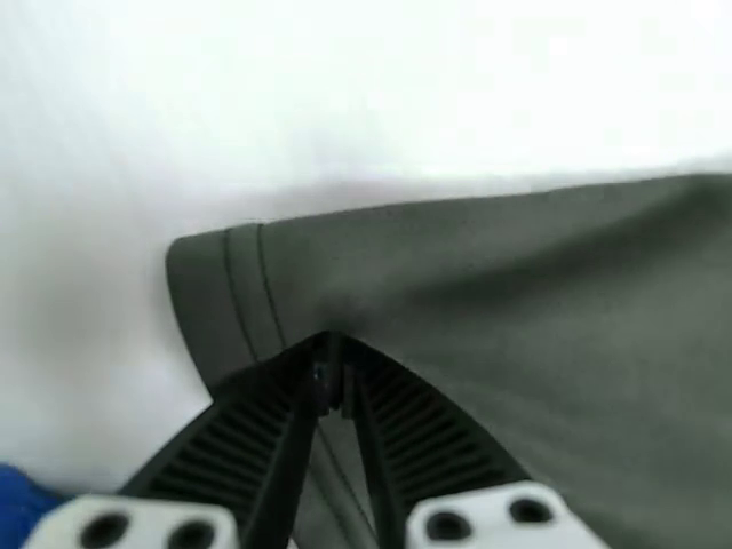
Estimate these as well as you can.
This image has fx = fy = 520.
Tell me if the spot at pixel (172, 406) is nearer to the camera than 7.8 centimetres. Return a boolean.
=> False
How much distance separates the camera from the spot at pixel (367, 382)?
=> Looks like 11.2 centimetres.
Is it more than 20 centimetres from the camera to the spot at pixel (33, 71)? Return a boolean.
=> False
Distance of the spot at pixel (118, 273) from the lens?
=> About 10.7 centimetres from the camera.
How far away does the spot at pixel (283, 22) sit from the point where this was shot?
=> About 9.1 centimetres.
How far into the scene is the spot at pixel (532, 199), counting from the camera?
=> Estimated at 11.0 centimetres.
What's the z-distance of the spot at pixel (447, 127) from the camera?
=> The spot at pixel (447, 127) sits about 10.0 centimetres away.
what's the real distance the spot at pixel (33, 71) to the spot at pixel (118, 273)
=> Roughly 4.0 centimetres in a straight line.
